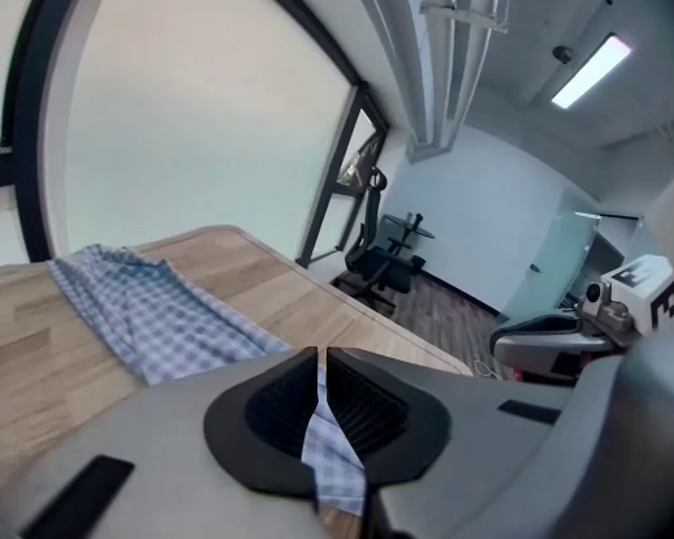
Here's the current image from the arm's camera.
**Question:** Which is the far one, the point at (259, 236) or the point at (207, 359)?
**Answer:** point at (259, 236)

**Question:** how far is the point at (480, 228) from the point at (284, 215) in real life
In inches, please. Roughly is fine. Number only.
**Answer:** 116

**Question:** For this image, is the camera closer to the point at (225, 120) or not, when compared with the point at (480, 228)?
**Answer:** yes

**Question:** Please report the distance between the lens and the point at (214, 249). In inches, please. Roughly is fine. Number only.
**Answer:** 17

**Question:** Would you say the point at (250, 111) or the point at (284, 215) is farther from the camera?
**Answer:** point at (284, 215)

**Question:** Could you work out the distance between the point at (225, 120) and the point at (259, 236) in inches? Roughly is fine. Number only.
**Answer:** 30

